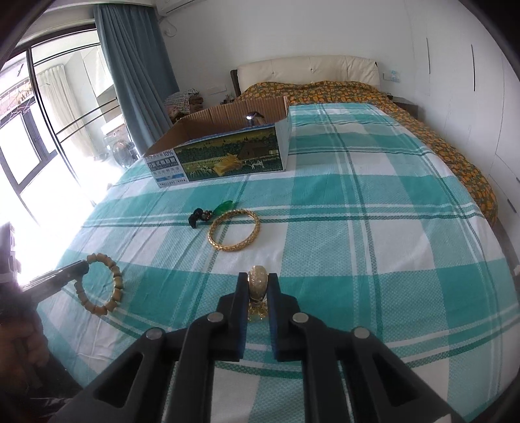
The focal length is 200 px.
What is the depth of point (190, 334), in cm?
6.4
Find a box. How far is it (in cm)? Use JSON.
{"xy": [212, 143], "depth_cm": 30.2}
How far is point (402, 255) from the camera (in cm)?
17.0
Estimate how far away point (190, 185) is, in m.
0.364
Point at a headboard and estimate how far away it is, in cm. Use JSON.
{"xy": [298, 69], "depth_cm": 166.6}
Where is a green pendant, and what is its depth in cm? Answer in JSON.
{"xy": [226, 206], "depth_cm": 28.6}
